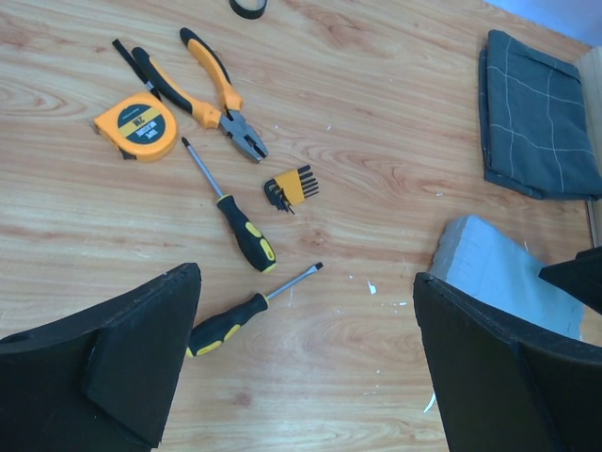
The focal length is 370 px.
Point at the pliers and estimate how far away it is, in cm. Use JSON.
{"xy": [230, 121], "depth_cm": 37.2}
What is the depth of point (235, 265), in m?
0.358
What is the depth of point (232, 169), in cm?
37.9
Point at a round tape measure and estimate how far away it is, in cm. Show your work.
Position in the image: (141, 126)
Endpoints: (118, 148), (163, 104)
Apparent size = sqrt((163 - 118)^2 + (148 - 104)^2) = 63 px
Actual size ≈ 6.0 cm
Distance from the camera = focal length * actual size / apparent size = 370 * 6.0 / 63 = 35.2 cm
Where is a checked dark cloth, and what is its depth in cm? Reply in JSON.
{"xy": [538, 154], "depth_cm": 52.2}
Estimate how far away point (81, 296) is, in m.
0.307
